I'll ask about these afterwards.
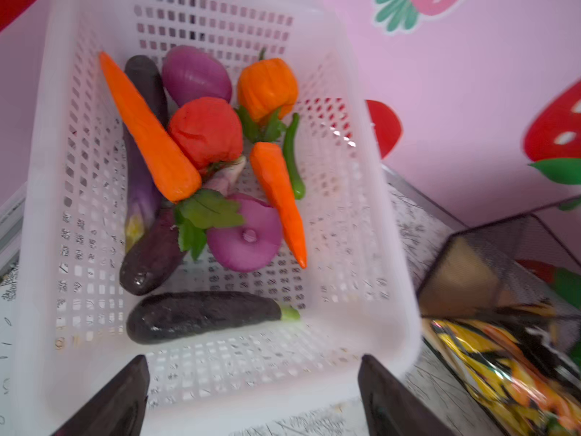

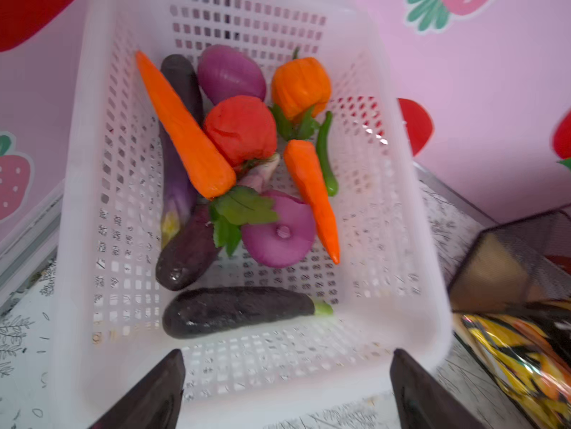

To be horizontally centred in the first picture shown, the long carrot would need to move right.
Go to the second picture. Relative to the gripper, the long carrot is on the left.
